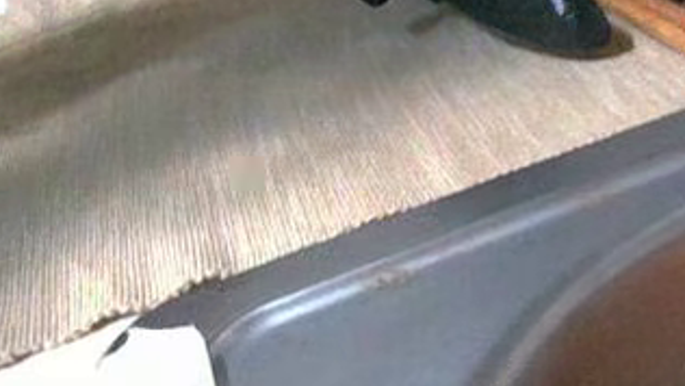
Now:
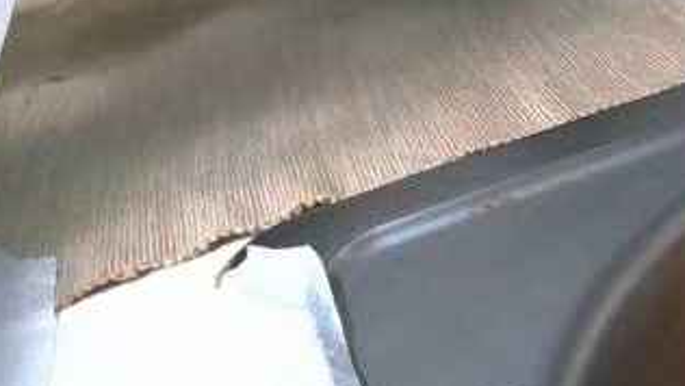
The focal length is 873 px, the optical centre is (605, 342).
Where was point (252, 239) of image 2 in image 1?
[136, 320]
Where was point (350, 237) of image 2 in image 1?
[235, 317]
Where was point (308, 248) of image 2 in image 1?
[192, 328]
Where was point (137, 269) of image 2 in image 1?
[14, 354]
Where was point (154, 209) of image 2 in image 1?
[39, 286]
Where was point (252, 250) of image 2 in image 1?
[134, 332]
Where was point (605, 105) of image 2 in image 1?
[506, 169]
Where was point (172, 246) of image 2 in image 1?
[54, 326]
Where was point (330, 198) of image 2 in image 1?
[220, 273]
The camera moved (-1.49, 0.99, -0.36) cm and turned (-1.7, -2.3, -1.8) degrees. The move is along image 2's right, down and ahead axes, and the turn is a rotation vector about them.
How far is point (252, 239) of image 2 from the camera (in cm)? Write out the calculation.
Same point in image 1: (136, 320)
Lens distortion: small
Without the rotation = (136, 320) rotated by (1.7, 2.3, 1.8) degrees = (181, 281)
Parallax in x = 181 - 252 = -71 px
Pixels from centre = 181 - 605 = -424 px
Depth = (focal length * move right - pixels from centre * move ahead) / parallax = (873 * (-1.49) - (-424) * (-0.36)) / (-71) = (-1300.77 - 152.64) / (-71) = -1453.41 / (-71) = 20.5 cm
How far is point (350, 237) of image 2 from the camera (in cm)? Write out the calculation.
Same point in image 1: (235, 317)
Lens distortion: small
Without the rotation = (235, 317) rotated by (1.7, 2.3, 1.8) degrees = (277, 281)
Parallax in x = 277 - 350 = -73 px
Pixels from centre = 277 - 605 = -328 px
Depth = (focal length * move right - pixels from centre * move ahead) / parallax = (873 * (-1.49) - (-328) * (-0.36)) / (-73) = (-1300.77 - 118.08) / (-73) = -1418.85 / (-73) = 19.4 cm
